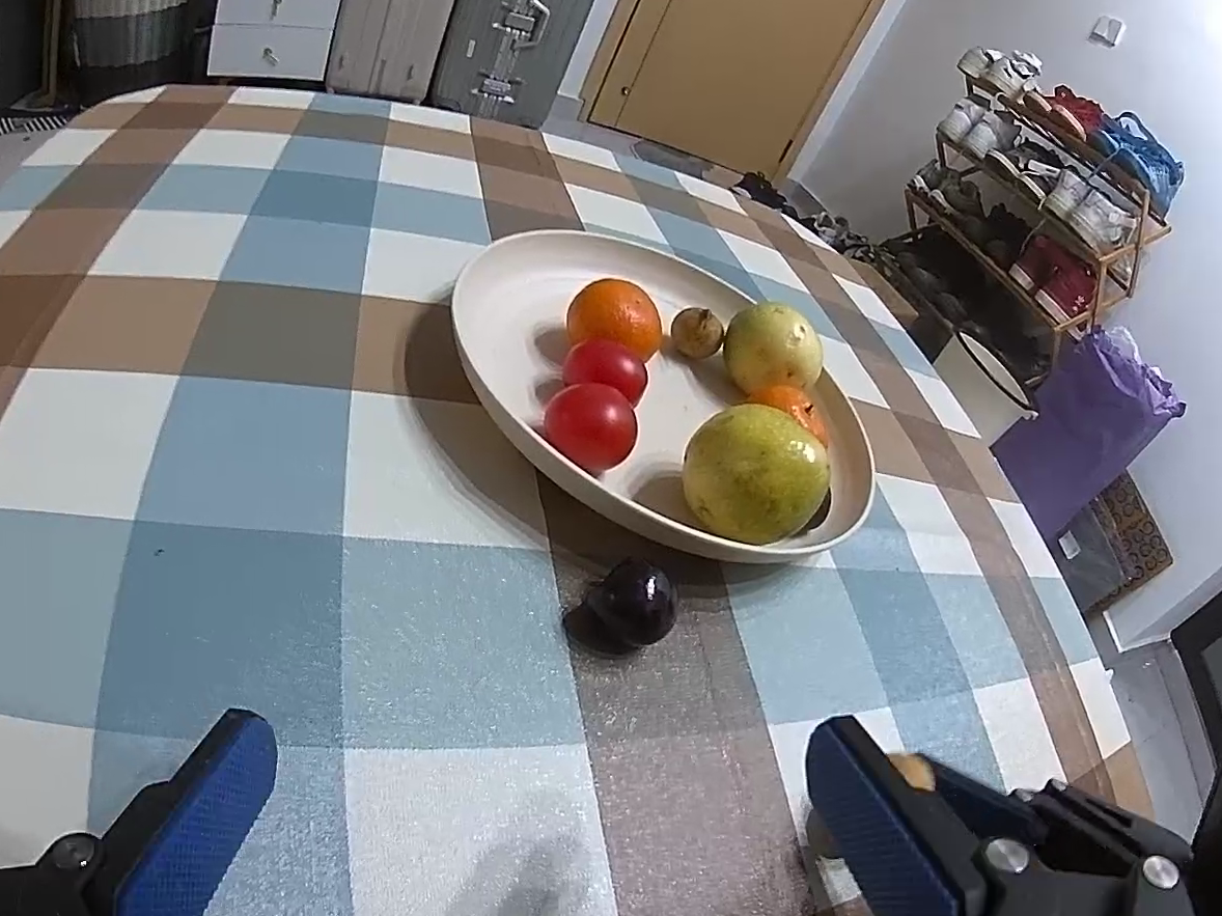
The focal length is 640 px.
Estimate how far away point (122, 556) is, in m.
0.192
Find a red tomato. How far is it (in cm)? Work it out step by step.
Location: (589, 422)
Endpoints: (559, 391), (624, 456)
Span in pixels = √((624 − 559)² + (456 − 391)²) = 92 px
Actual span ≈ 3.9 cm
Depth = focal length × actual span ÷ span in pixels = 640 × 3.9 ÷ 92 = 27.1 cm
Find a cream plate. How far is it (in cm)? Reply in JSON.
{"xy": [515, 290], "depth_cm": 34.2}
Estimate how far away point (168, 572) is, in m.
0.196
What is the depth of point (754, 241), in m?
0.591
